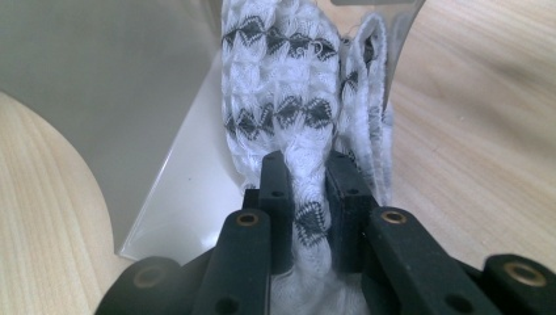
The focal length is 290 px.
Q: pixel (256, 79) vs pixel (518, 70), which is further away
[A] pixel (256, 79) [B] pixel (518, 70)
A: [B]
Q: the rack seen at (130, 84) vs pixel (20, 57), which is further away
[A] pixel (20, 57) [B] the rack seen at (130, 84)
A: [B]
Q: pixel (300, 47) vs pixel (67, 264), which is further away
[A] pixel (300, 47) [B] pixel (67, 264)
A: [B]
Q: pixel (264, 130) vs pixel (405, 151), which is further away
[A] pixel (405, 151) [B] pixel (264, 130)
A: [A]
